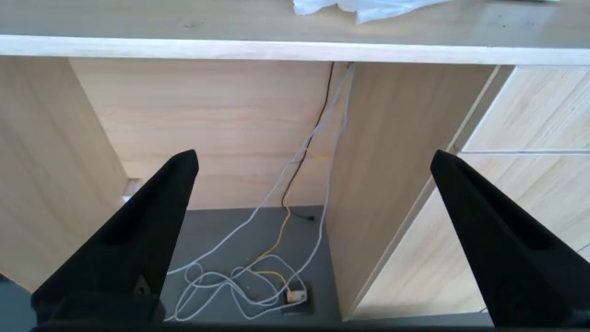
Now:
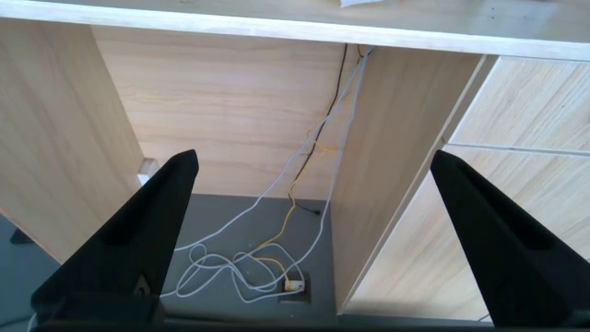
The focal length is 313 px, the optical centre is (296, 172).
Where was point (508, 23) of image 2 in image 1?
[519, 33]
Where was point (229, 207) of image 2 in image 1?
[224, 221]
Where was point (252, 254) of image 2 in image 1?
[250, 268]
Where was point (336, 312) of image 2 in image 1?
[342, 318]
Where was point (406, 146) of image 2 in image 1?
[409, 152]
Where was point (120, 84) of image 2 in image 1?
[101, 104]
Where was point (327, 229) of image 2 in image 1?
[325, 235]
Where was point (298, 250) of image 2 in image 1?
[297, 259]
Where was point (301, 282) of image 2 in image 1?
[304, 292]
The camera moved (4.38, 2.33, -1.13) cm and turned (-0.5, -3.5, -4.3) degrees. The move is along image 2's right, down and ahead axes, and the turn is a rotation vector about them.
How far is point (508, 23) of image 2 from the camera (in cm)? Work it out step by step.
Same point in image 1: (519, 33)
Lens distortion: small
Corrected for the turn = (519, 33) rotated by (0.5, 3.5, 4.3) degrees = (561, 42)
Disparity in x = 561 - 508 = 53 px
Pixels from centre = 561 - 296 = 265 px
Depth = (focal length * move right - pixels from centre * move ahead) / disparity = (313 * 4.38 - 265 * (-1.13)) / 53 = (1370.94 - (-299.45)) / 53 = 1670.39 / 53 = 31.5 cm
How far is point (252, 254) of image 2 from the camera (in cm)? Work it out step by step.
Same point in image 1: (250, 268)
Lens distortion: small
Corrected for the turn = (250, 268) rotated by (0.5, 3.5, 4.3) degrees = (263, 261)
Disparity in x = 263 - 252 = 11 px
Pixels from centre = 263 - 296 = -33 px
Depth = (focal length * move right - pixels from centre * move ahead) / disparity = (313 * 4.38 - (-33) * (-1.13)) / 11 = (1370.94 - 37.29) / 11 = 1333.65 / 11 = 121.2 cm
